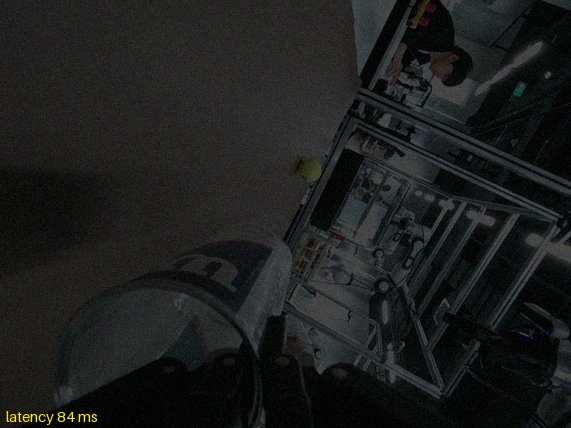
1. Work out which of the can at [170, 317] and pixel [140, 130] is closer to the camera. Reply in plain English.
Pretty sure it's the can at [170, 317].
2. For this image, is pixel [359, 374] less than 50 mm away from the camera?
No.
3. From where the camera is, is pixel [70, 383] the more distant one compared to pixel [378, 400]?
Yes.
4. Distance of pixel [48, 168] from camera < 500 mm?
Yes.
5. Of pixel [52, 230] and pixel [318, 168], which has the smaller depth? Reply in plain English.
Pixel [52, 230].
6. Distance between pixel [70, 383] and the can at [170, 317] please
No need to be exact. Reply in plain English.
Just about 59 mm.
